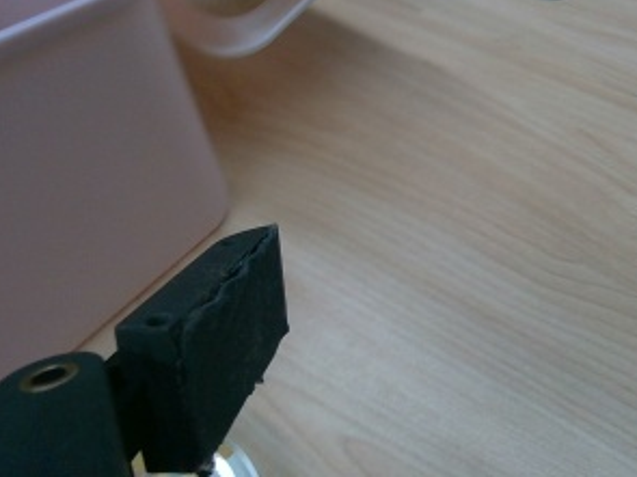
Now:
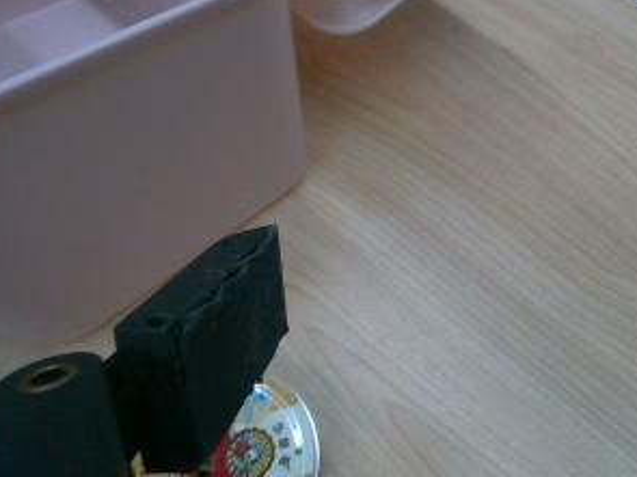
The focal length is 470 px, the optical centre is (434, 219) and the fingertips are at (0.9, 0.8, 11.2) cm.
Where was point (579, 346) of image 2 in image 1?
[542, 341]
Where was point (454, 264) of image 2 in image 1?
[398, 278]
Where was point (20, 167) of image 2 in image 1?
out of view
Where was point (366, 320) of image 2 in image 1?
[309, 352]
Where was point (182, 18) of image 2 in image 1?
[32, 33]
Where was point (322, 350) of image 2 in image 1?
[265, 393]
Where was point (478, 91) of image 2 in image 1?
[402, 105]
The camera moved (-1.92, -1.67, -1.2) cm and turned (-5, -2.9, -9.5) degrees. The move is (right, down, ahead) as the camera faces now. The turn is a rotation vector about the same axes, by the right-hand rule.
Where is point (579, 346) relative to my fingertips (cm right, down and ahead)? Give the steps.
In image 1: (542, 341)
Lens distortion: small
Without the rotation = (542, 341) rotated by (5, 2.9, 9.5) degrees = (547, 317)
Disparity in x = 547 - 579 = -32 px
Pixels from centre = 547 - 434 = 113 px
Depth = (focal length * move right - pixels from centre * move ahead) / disparity = (470 * (-1.92) - 113 * (-1.2)) / (-32) = (-902.4 - (-135.6)) / (-32) = -766.8 / (-32) = 24.0 cm
Right of the camera = (x - centre x) * depth / focal length = (579 - 434) * 24.0 / 470 = 7.4 cm
Down from the camera = (y - centre y) * depth / focal length = (346 - 219) * 24.0 / 470 = 6.5 cm
From the fingertips = (right, down, depth) - fingertips = (7.4, 6.5, 24.0) - (0.9, 0.8, 11.2) = (6.5, 5.7, 12.8) cm
Between the fingers? no
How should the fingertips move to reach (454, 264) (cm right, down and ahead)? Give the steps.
In image 1: (398, 278)
Lens distortion: small
Without the rotation = (398, 278) rotated by (5, 2.9, 9.5) degrees = (416, 232)
Disparity in x = 416 - 454 = -38 px
Pixels from centre = 416 - 434 = -18 px
Depth = (focal length * move right - pixels from centre * move ahead) / disparity = (470 * (-1.92) - (-18) * (-1.2)) / (-38) = (-902.4 - 21.6) / (-38) = -924 / (-38) = 24.3 cm
Right of the camera = (x - centre x) * depth / focal length = (454 - 434) * 24.3 / 470 = 1.0 cm
Down from the camera = (y - centre y) * depth / focal length = (264 - 219) * 24.3 / 470 = 2.3 cm
From the fingertips = (right, down, depth) - fingertips = (1.0, 2.3, 24.3) - (0.9, 0.8, 11.2) = (0.1, 1.5, 13.1) cm
Between the fingers? no
